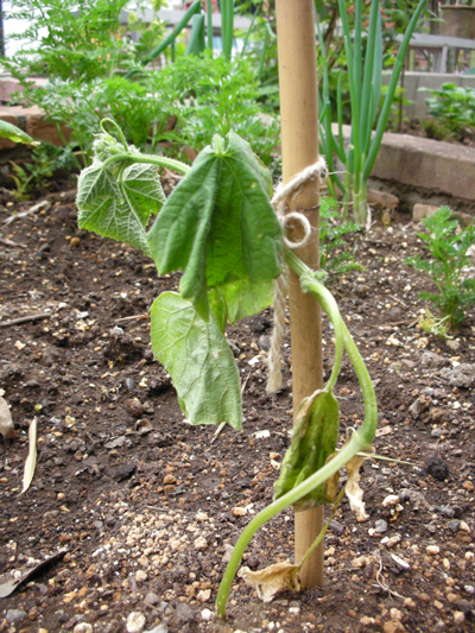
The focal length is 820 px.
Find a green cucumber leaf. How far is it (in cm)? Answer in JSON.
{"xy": [219, 225], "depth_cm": 32.7}
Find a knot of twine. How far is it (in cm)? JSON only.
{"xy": [283, 282], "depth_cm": 34.7}
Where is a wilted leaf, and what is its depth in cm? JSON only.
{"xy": [196, 361], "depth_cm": 37.8}
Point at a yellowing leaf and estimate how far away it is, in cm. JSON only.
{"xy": [310, 447], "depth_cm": 33.3}
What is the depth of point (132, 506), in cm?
49.4
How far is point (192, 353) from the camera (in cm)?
38.0
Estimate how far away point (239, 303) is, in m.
0.380
